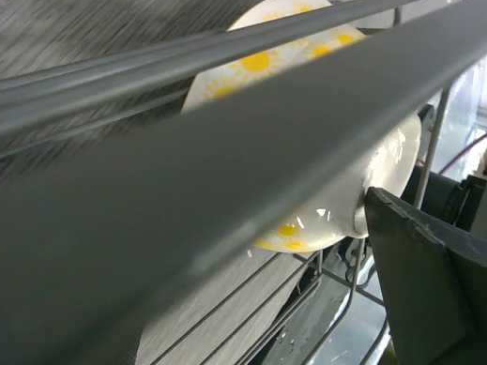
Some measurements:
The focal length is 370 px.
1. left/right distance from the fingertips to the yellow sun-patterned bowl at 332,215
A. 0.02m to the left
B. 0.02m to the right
B
